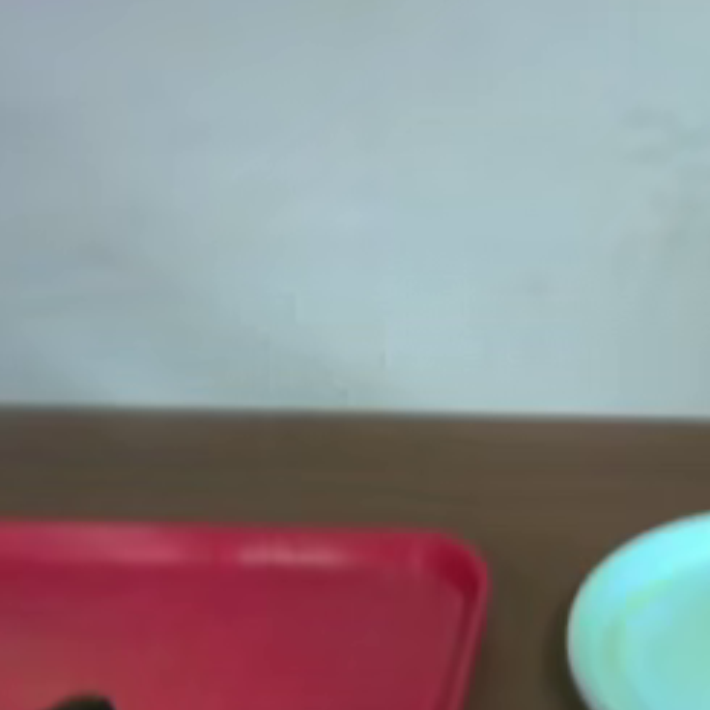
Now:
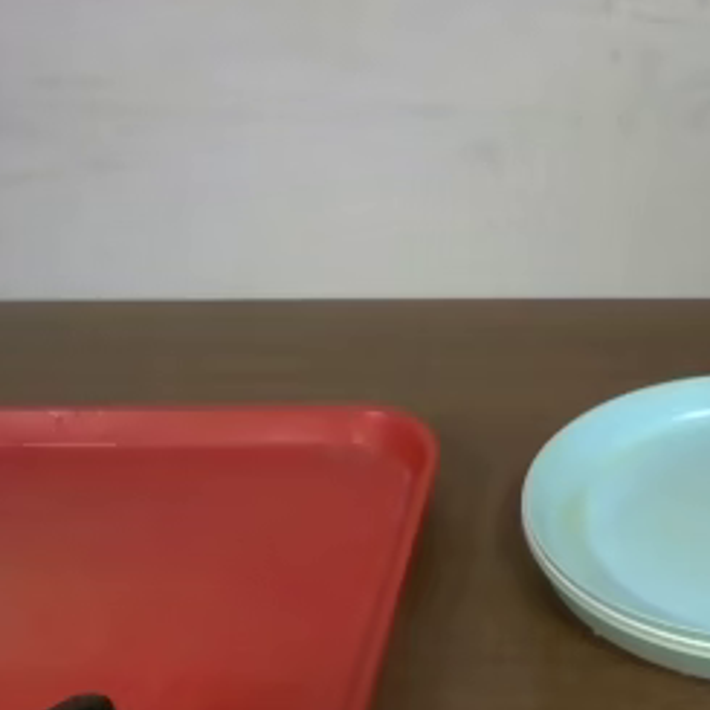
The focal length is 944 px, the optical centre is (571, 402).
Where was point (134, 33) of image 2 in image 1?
[222, 177]
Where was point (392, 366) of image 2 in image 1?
[446, 486]
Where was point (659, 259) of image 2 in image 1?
[696, 384]
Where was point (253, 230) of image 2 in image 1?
[320, 350]
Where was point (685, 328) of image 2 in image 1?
out of view
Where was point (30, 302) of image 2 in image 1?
[114, 411]
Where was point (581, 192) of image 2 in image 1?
[623, 322]
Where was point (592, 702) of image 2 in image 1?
out of view
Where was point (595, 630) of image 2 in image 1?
out of view
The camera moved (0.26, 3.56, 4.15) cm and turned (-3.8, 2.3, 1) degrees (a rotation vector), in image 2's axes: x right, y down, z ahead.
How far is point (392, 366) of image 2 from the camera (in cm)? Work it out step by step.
In image 1: (446, 486)
Lens distortion: small
With the camera's turn undone = (446, 486) rotated by (3.8, -2.3, -1) degrees = (409, 426)
Disparity in y = 426 - 366 = 60 px
Pixels from centre = 426 - 402 = 24 px
Depth = (focal length * move down - pixels from centre * move ahead) / disparity = (944 * 3.56 - 24 * 4.15) / 60 = (3360.64 - 99.6) / 60 = 3261.04 / 60 = 54.4 cm
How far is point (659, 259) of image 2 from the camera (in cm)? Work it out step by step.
In image 1: (696, 384)
Lens distortion: small
With the camera's turn undone = (696, 384) rotated by (3.8, -2.3, -1) degrees = (657, 320)
Disparity in y = 320 - 259 = 61 px
Pixels from centre = 320 - 402 = -82 px
Depth = (focal length * move down - pixels from centre * move ahead) / disparity = (944 * 3.56 - (-82) * 4.15) / 61 = (3360.64 - (-340.3)) / 61 = 3700.94 / 61 = 60.7 cm
